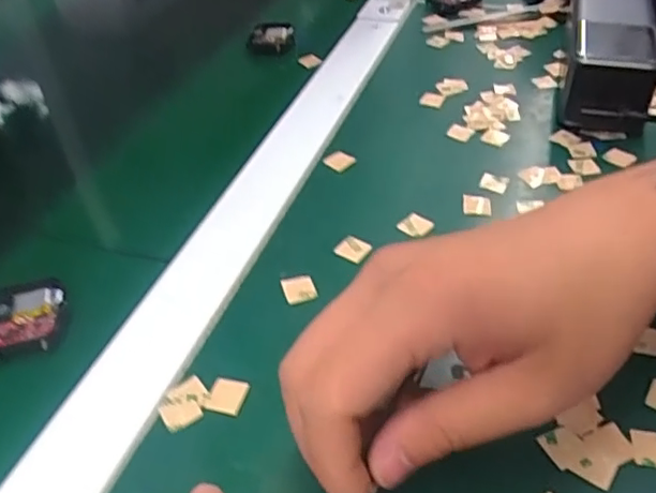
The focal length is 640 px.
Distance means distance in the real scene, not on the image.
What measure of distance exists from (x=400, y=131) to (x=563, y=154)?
0.344 ft

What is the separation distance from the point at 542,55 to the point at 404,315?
39.3 cm

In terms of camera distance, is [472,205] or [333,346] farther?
[472,205]

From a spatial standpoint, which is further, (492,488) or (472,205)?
(472,205)

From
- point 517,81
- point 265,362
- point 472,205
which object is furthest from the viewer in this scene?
point 517,81

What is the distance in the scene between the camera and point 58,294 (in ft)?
1.057

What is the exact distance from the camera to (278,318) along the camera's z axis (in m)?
0.312

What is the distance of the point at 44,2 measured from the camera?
0.786 metres

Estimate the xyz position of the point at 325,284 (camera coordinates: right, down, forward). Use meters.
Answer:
(-0.001, 0.019, 0.327)

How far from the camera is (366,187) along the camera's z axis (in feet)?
1.284

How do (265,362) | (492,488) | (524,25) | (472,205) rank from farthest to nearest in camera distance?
(524,25)
(472,205)
(265,362)
(492,488)

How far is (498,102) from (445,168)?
0.293 ft

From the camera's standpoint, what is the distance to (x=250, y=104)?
2.599 ft

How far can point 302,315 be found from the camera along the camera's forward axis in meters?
0.311

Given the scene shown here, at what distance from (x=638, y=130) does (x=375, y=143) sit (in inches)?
6.59

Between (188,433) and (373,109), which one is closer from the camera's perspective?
(188,433)

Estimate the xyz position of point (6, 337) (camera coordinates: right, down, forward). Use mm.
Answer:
(-154, 43, 307)

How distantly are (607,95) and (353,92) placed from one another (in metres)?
0.172

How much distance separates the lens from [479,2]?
1.916 feet

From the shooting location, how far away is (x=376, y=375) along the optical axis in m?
0.183

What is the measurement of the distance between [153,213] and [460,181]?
0.660 metres

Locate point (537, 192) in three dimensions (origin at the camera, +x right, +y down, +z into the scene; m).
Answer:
(0.123, -0.032, 0.375)

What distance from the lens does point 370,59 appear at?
1.690 feet
